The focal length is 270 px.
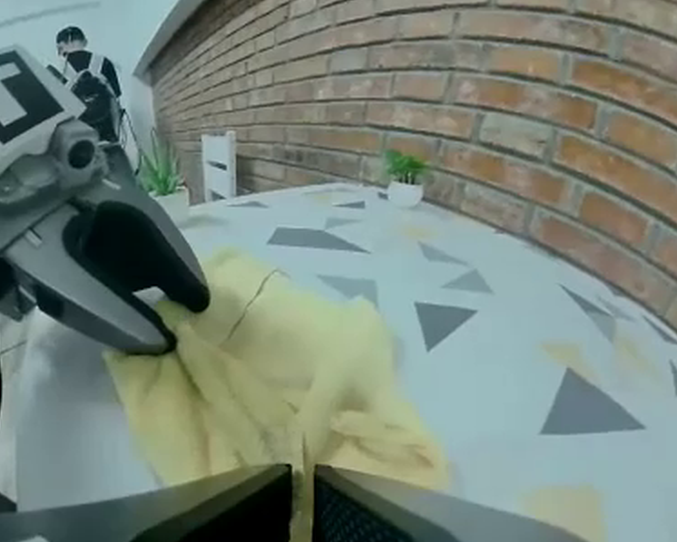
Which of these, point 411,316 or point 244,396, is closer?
point 244,396

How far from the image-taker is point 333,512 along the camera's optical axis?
7.4 cm

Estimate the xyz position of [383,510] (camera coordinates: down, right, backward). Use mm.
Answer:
(66, 15, -58)

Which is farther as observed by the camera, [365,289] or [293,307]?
[365,289]

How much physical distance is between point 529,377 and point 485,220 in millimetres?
360

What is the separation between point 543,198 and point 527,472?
16.16 inches

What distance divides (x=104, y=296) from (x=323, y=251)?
0.220 metres

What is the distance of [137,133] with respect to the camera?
6.111 ft

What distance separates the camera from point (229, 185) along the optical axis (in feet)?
3.244

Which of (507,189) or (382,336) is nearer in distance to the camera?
(382,336)

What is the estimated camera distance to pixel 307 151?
29.26 inches

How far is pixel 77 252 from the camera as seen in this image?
10.8 centimetres

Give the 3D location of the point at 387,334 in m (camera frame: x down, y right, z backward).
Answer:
(0.040, 0.032, -0.170)

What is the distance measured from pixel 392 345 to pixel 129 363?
0.538 ft

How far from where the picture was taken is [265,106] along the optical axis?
0.820m

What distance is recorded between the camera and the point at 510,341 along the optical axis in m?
0.192

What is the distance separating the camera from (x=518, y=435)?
0.119 m

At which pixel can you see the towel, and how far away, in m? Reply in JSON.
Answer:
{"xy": [287, 372], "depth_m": 0.140}
